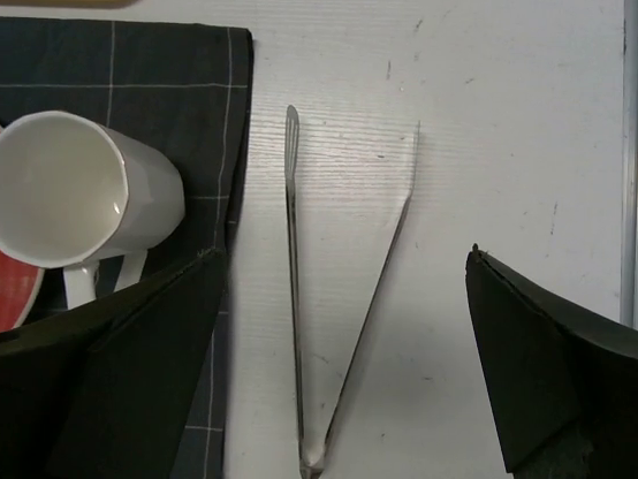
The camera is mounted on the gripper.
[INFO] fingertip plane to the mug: 10.6 centimeters
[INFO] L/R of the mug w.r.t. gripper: Left
